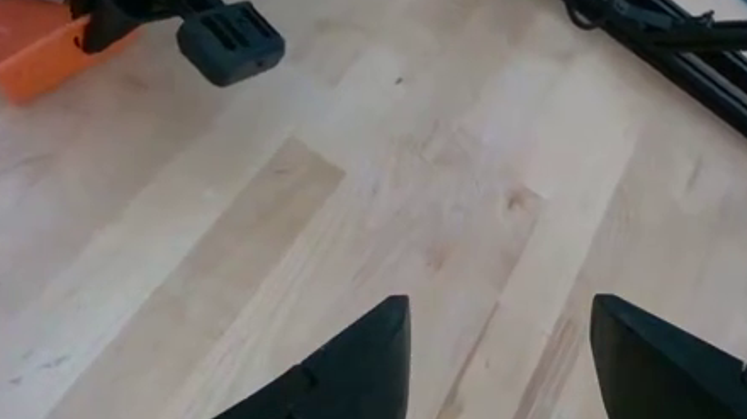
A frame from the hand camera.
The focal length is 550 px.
What is the lateral distance, with direction, from the gripper tips to the orange basket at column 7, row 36? 292 millimetres left.
